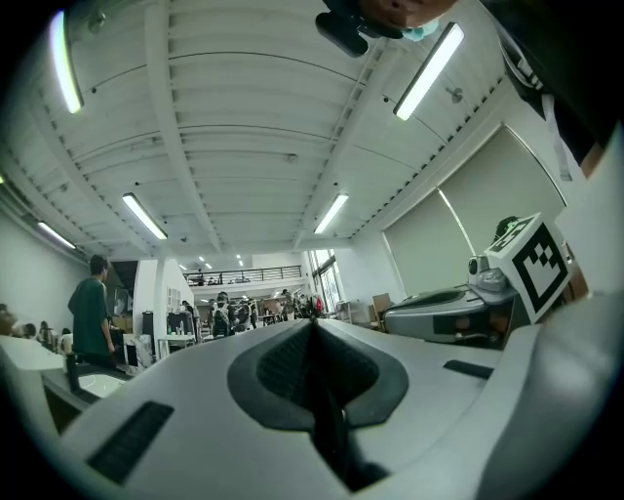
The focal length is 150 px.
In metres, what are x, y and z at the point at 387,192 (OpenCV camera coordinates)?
(1.818, -1.349, 3.250)

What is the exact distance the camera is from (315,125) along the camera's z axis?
62.16 inches

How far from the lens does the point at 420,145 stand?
80.12 inches

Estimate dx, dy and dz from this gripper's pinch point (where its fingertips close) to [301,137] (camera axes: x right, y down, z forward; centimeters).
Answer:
(-15.7, -154.0, 159.1)

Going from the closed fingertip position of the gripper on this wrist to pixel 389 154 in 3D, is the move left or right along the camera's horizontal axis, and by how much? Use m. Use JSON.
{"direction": "right", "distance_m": 1.357}

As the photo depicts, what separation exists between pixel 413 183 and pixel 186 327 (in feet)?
22.175

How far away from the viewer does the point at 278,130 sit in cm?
154.0

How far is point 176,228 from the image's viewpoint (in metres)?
2.614

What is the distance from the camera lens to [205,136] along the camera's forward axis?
130.6cm

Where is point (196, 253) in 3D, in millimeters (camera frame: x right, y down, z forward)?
(-3152, 143, 3390)

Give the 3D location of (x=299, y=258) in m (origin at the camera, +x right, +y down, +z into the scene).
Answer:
(-0.498, 0.385, 5.567)

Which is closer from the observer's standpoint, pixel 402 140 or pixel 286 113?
pixel 286 113

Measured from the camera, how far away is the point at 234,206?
2.607 metres

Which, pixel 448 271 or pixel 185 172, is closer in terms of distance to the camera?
pixel 185 172

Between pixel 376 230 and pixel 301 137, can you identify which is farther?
pixel 376 230

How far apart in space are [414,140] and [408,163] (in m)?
0.568

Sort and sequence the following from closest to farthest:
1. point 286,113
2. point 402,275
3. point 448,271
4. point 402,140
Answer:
1. point 286,113
2. point 402,140
3. point 448,271
4. point 402,275

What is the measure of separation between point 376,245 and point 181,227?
517.2cm

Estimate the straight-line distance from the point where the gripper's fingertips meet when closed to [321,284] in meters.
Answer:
5.754

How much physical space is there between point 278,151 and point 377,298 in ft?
14.857

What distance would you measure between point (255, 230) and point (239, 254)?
3.119 ft

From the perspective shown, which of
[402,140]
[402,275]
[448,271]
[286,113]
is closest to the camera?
[286,113]

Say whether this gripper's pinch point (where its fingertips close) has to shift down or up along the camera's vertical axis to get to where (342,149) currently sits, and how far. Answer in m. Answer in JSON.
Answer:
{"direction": "up", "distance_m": 1.444}

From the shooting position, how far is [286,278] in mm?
5313

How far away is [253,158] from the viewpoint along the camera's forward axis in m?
1.828

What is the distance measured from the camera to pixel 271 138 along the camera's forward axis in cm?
161.8

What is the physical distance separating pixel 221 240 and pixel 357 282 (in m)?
4.552
